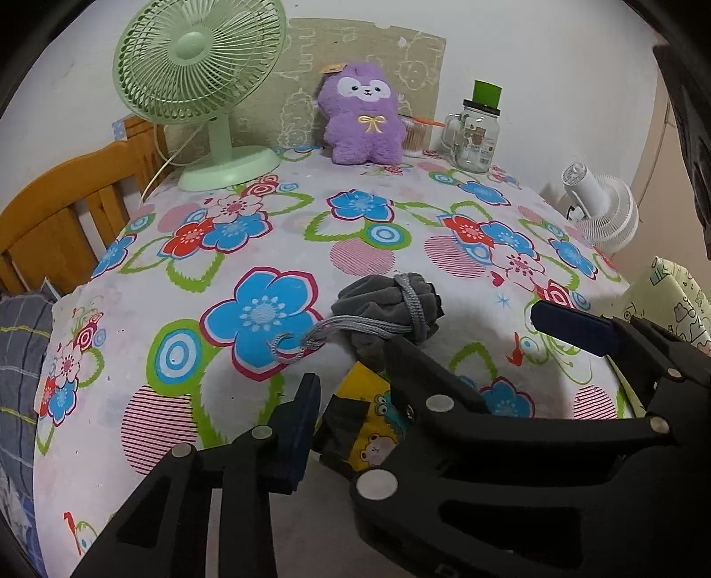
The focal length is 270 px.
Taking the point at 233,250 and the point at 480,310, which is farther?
the point at 233,250

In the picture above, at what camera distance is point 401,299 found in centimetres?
14.8

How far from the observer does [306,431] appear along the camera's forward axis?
0.085 m

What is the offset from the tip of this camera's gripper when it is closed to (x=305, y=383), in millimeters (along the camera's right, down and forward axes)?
(-21, -5, -24)

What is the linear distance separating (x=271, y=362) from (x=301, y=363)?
0.018 metres

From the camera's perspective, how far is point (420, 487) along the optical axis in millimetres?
45

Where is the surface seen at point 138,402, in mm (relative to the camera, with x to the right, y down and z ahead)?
(-135, 56, 121)

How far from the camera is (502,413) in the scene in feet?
0.456

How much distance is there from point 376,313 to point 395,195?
0.231 metres

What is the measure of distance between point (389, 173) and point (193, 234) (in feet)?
0.937

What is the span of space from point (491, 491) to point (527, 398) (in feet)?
0.442

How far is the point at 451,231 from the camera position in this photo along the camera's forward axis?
26.5cm

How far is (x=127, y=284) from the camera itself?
0.185 metres

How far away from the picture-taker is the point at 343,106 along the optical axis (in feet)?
1.124

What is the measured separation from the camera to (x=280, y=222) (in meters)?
0.256

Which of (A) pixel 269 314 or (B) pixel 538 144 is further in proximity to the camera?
(B) pixel 538 144

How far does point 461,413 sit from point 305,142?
55.5 cm

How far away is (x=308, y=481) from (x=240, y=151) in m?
0.466

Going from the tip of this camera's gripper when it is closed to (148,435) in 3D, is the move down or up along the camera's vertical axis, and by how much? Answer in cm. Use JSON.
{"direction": "down", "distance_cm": 3.6}

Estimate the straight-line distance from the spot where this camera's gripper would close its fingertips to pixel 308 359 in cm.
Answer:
3.9

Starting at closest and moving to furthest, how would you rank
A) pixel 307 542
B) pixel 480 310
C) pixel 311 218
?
pixel 307 542, pixel 480 310, pixel 311 218

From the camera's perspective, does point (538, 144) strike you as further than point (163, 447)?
Yes

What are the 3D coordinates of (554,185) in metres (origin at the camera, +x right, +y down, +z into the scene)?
(0.637, -0.408, 0.651)

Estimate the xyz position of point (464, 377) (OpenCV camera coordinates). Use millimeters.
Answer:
(64, 40, 154)

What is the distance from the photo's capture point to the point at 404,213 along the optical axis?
28.4cm

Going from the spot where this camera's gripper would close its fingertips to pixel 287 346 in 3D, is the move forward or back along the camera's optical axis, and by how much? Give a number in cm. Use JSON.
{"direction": "forward", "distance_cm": 3.1}

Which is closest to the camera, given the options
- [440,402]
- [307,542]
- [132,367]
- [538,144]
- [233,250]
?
[440,402]
